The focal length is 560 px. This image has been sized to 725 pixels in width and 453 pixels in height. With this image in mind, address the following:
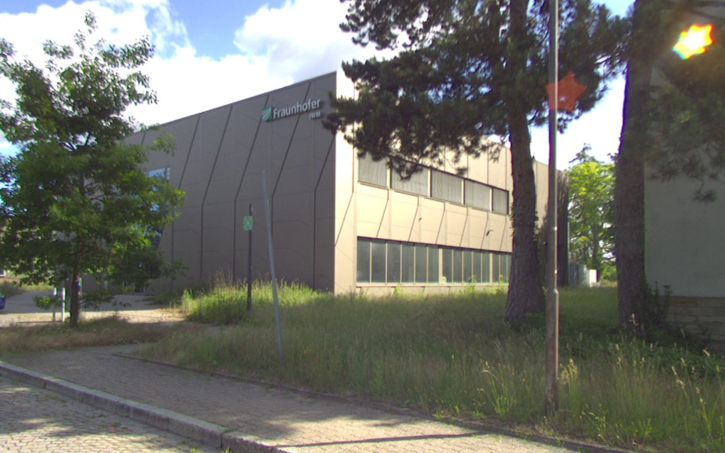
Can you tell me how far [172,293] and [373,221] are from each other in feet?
33.1

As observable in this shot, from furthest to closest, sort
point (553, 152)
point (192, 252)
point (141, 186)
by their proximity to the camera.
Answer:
point (192, 252), point (141, 186), point (553, 152)

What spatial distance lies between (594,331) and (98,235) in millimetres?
10736

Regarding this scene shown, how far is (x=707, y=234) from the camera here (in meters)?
16.0

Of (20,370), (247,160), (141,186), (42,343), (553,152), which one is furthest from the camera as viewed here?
(247,160)

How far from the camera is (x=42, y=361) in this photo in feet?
30.0

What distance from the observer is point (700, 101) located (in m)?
7.77

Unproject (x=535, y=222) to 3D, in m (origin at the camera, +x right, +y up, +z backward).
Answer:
(4.12, 0.08, -13.87)

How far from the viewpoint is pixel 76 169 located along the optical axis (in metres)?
12.0

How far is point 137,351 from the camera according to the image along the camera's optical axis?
9625mm

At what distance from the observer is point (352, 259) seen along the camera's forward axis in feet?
81.6

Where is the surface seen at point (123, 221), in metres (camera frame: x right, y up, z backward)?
(-5.44, 0.10, -12.51)

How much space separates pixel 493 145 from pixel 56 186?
360 inches

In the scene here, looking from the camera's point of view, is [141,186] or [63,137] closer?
[63,137]

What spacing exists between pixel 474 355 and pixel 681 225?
10713 millimetres

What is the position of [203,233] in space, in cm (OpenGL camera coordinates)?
(-854, -34, -2981)

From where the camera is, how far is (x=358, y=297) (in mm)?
22965

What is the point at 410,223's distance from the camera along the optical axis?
28.9 m

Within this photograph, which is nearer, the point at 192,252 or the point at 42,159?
the point at 42,159

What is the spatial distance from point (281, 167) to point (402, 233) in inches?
267

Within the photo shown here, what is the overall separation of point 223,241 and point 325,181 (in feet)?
23.4

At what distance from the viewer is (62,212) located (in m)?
11.0

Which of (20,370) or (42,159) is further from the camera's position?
(42,159)
